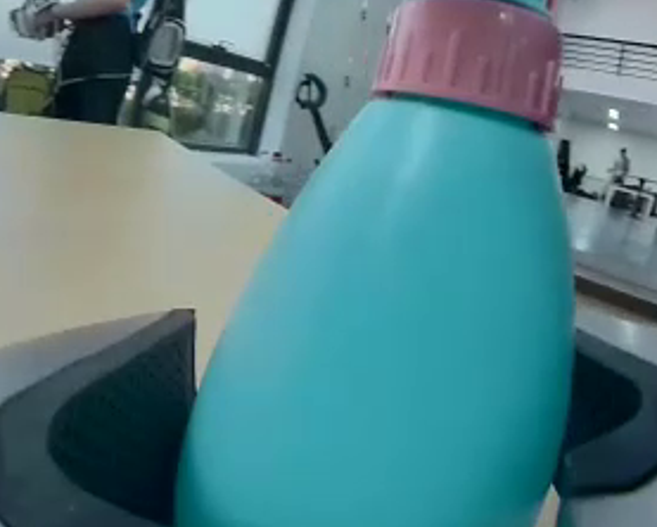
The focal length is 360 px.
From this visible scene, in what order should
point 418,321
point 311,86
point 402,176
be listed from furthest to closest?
point 311,86
point 402,176
point 418,321

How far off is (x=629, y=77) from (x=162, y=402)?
29.558 feet

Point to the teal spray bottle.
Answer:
(383, 388)

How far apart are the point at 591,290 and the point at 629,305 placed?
32.8cm

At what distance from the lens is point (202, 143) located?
97.03 inches

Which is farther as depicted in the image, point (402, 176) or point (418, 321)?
point (402, 176)

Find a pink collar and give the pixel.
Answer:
(468,62)

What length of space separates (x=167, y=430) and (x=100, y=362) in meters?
0.03

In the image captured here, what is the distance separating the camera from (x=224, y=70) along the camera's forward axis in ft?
7.33

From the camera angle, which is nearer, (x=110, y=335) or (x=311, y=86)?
(x=110, y=335)

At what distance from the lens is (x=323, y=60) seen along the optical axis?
2.07 m

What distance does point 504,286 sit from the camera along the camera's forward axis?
3.14 inches

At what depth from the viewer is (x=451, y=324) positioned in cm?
8.2

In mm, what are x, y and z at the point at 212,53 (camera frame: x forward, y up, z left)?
(2092, 1374, 832)

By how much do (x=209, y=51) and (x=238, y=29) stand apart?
272 millimetres

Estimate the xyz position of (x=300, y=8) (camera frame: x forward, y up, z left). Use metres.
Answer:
(2.162, 1.835, 0.244)

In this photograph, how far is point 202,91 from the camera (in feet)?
7.32

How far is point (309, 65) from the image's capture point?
224.5 centimetres

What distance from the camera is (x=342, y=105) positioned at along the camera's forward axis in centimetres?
214.6
